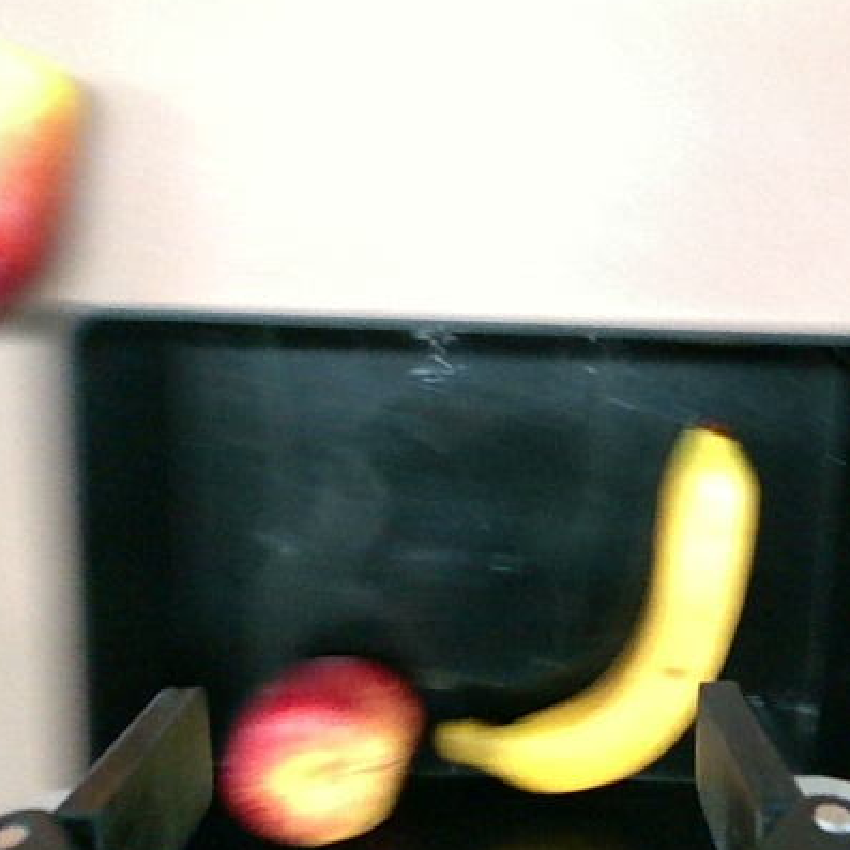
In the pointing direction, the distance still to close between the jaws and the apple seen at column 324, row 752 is 17 centimetres.
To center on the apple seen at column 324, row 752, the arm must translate left.
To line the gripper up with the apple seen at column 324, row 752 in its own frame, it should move 7 centimetres left and 10 centimetres down.
